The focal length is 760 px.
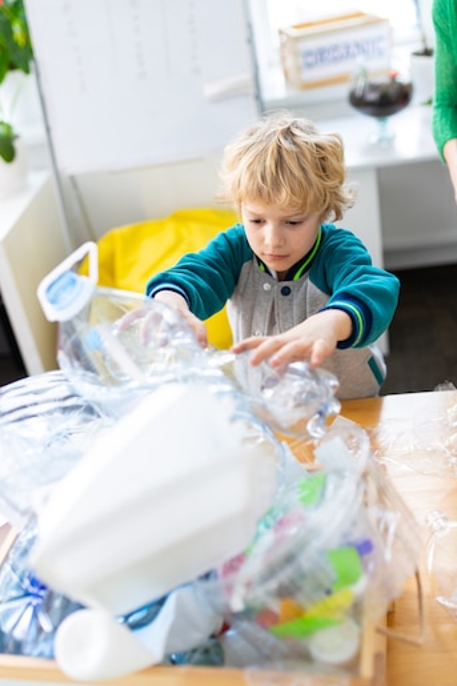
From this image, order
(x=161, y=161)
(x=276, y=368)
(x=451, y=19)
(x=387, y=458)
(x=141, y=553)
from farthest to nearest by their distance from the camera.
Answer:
(x=161, y=161), (x=451, y=19), (x=387, y=458), (x=276, y=368), (x=141, y=553)

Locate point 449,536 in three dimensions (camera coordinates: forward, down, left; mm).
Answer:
(841, 211, -242)

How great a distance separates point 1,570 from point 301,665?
31cm

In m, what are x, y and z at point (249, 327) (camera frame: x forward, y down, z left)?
(1.19, -0.03, -0.03)

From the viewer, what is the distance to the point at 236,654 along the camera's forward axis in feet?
2.02

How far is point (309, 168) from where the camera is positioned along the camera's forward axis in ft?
3.33

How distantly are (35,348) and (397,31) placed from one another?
1.67 meters

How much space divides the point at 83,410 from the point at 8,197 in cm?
159

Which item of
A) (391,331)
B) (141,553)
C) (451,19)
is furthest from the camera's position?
(391,331)

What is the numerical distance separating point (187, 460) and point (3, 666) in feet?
0.84

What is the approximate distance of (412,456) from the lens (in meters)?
0.96

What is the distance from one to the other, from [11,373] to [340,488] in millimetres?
2177

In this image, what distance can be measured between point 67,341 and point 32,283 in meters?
1.41

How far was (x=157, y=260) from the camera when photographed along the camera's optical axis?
6.86 ft

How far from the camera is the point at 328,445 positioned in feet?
2.32

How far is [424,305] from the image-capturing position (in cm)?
264

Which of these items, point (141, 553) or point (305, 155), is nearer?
point (141, 553)

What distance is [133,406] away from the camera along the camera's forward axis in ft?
2.24

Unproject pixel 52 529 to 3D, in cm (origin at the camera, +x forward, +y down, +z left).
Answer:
(51, 12, 12)

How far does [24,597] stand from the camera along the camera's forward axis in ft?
2.27

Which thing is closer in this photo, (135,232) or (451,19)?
(451,19)

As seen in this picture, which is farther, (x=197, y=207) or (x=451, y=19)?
(x=197, y=207)

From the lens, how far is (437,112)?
1266 mm
